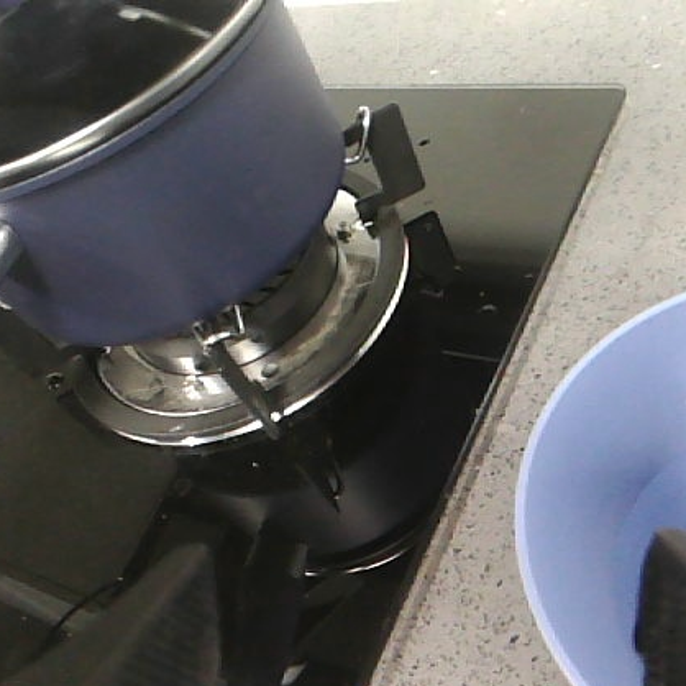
[request] The pot seen at 118,164 — left of the gripper or not?
1: No
2: Yes
[reply] 2
[request] How much further along its pointing direction must the tool tip go to reach the level of the pot seen at 118,164?
1: 11 inches
2: 20 inches
3: 6 inches
[reply] 3
